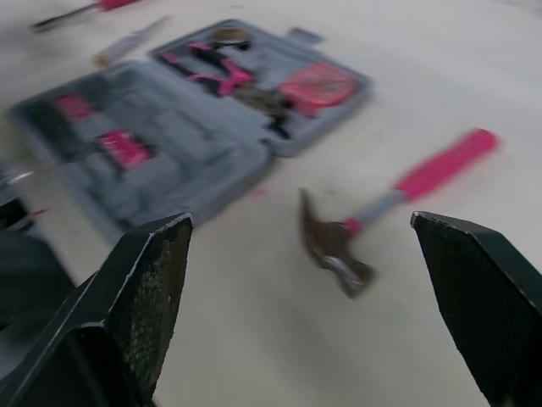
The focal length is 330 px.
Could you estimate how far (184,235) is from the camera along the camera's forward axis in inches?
3.72

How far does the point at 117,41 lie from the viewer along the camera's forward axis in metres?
0.380

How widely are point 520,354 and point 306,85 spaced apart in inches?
10.29

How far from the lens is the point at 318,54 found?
12.71 inches

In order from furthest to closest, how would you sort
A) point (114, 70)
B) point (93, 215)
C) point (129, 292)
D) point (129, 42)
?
point (129, 42) > point (114, 70) > point (93, 215) > point (129, 292)

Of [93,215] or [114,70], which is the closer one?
[93,215]

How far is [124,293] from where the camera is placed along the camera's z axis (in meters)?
0.059

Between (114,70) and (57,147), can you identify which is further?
(114,70)

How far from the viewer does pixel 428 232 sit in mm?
94

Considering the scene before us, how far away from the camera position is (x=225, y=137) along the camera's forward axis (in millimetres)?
252

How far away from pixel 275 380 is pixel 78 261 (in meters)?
0.130

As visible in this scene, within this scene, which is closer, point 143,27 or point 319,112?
point 319,112

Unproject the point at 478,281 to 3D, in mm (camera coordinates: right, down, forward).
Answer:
(44, 16, 69)

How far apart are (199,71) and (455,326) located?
29.9cm

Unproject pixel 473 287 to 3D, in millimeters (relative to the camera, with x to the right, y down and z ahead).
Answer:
(44, 18, 71)

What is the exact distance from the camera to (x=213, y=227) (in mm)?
213

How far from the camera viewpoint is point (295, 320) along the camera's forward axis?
171mm

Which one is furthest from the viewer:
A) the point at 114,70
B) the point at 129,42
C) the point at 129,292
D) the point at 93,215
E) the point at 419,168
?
the point at 129,42

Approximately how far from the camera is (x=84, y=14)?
0.430 meters

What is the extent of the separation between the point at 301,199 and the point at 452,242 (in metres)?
0.147

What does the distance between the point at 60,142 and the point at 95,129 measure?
0.026 metres

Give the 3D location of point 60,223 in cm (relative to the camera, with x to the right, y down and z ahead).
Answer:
(-13.4, 1.3, 21.0)

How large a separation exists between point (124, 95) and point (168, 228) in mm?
257
